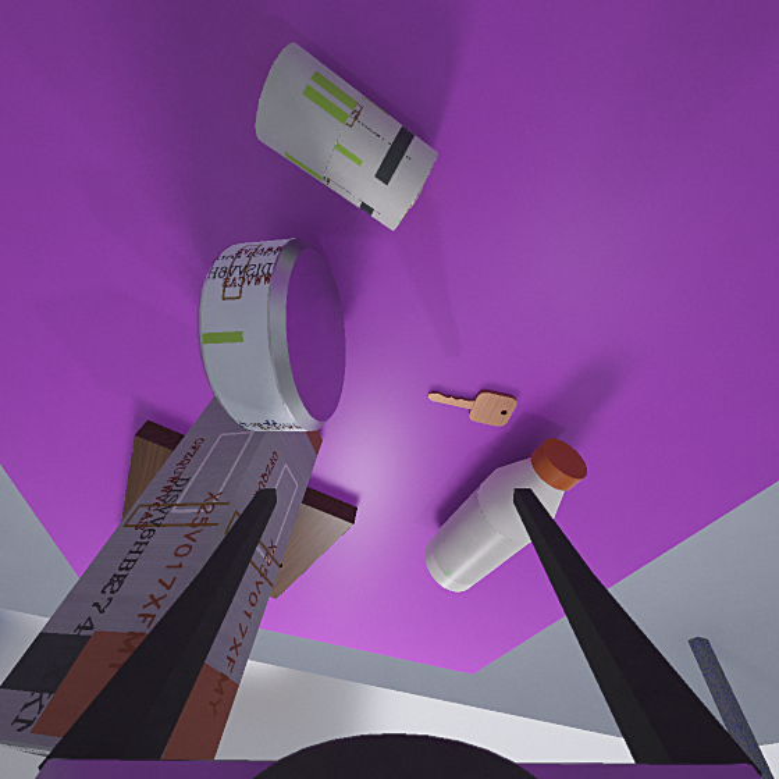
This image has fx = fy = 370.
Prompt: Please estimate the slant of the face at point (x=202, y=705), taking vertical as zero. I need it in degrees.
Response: 0°

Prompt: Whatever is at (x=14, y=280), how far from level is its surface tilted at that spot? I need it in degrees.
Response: 0°

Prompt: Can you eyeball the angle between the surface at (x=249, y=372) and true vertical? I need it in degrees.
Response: 76°

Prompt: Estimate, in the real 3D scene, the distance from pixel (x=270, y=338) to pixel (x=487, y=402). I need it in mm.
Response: 149mm

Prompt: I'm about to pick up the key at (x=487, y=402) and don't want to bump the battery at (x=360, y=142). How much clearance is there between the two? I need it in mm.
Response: 106mm

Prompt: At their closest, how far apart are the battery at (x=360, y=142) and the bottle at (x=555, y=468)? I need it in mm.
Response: 153mm

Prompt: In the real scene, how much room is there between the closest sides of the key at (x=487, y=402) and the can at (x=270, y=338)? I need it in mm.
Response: 59mm

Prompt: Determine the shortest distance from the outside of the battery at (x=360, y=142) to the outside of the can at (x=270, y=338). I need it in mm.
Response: 23mm

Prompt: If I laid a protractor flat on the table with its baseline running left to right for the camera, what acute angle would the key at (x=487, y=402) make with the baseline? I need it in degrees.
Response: 11°

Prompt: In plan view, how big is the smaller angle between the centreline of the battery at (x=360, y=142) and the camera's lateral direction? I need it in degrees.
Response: 31°

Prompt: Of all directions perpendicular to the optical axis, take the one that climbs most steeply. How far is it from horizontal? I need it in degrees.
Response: 40°

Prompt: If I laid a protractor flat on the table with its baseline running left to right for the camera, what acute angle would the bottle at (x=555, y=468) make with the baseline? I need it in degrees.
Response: 69°

